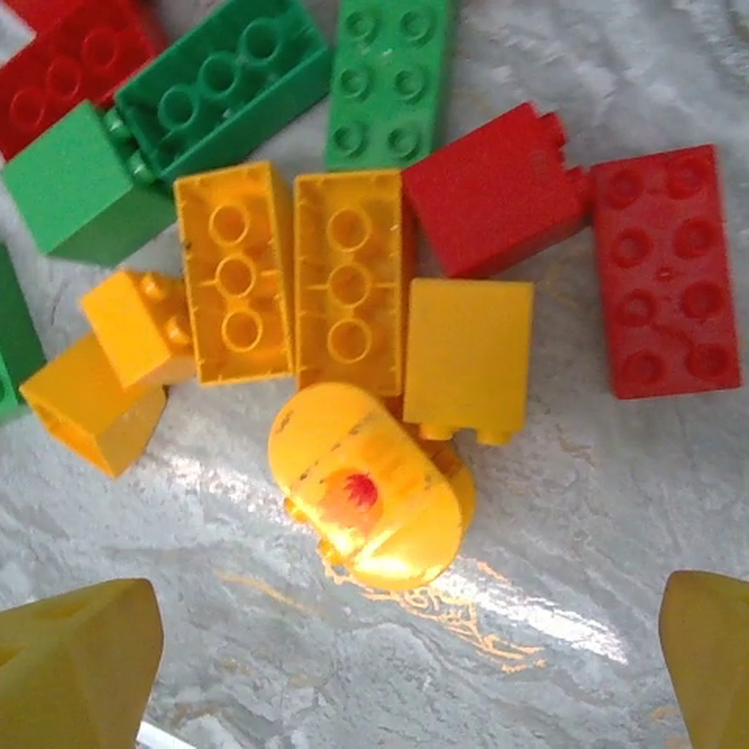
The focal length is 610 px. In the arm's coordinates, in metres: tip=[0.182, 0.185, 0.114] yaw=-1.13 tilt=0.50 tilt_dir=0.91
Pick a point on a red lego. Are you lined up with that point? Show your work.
Red lego: pixel (657, 206)
Spot straight below the gripper: (480, 497)
Error right in the image ~ 0.048 m
Error up in the image ~ 0.079 m
Image right, in the arm's axes = (cos(yaw), sin(yaw)) = (cos(-1.13), sin(-1.13)) = (0.427, -0.904)
Image up, in the arm's axes = (-sin(yaw), cos(yaw)) = (0.904, 0.427)
Move = error right * image right + error up * image up = 0.048 * (0.427, -0.904) + 0.079 * (0.904, 0.427) = (0.092, -0.010) m
New position = tip + move = (0.182, 0.185) + (0.092, -0.010) = (0.274, 0.175) m
Length of the move = sqrt(0.092**2 + (-0.010)**2) = 0.093 m
Lined up (within 0.02 m)? 0.093 >= 0.02, so no
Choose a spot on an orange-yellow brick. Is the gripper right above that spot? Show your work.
Orange-yellow brick: pixel (234, 211)
Spot straight below the gripper: (480, 497)
Error right in the image ~ -0.071 m
Error up in the image ~ 0.086 m
Image right, in the arm's axes = (cos(yaw), sin(yaw)) = (cos(-1.13), sin(-1.13)) = (0.427, -0.904)
Image up, in the arm's axes = (-sin(yaw), cos(yaw)) = (0.904, 0.427)
Move = error right * image right + error up * image up = -0.071 * (0.427, -0.904) + 0.086 * (0.904, 0.427) = (0.047, 0.101) m
New position = tip + move = (0.182, 0.185) + (0.047, 0.101) = (0.229, 0.286) m
Length of the move = sqrt(0.047**2 + 0.101**2) = 0.111 m
Lined up (within 0.02 m)? 0.111 >= 0.02, so no
